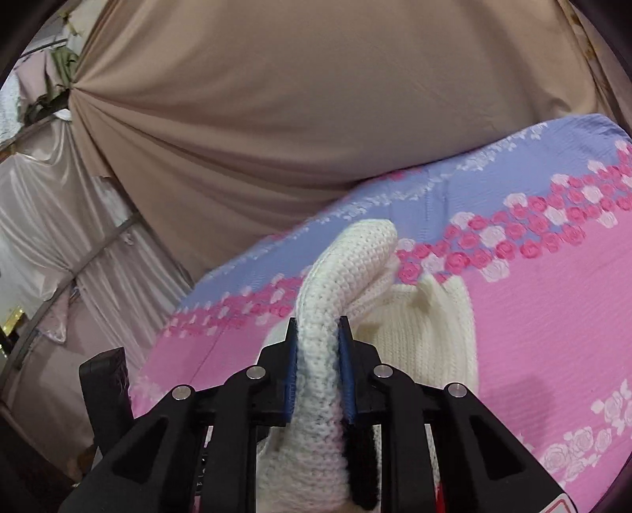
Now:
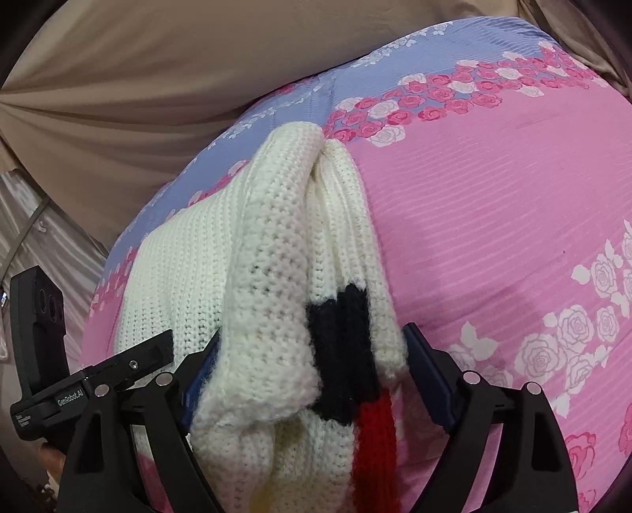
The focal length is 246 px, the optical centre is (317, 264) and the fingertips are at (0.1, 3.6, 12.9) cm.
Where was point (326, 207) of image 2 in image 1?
[449, 347]
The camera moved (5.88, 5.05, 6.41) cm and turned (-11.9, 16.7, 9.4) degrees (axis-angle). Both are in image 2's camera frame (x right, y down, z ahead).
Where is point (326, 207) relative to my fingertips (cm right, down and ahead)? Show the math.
Match in image 1: (449, 347)
Lens distortion: too large to triangulate
Estimated depth ≈ 13.0 cm
Right of the camera = (x − centre x) × depth / focal length = (326 − 317) × 13.0 / 246 = 0.5 cm
Down from the camera = (y − centre y) × depth / focal length = (207 − 264) × 13.0 / 246 = -3.0 cm
From the fingertips = (right, down, depth) − fingertips = (0.5, -3.0, 13.0) − (0.1, 3.6, 12.9) = (0.4, -6.6, 0.1) cm
If I closed now, would that point be between the fingertips? no
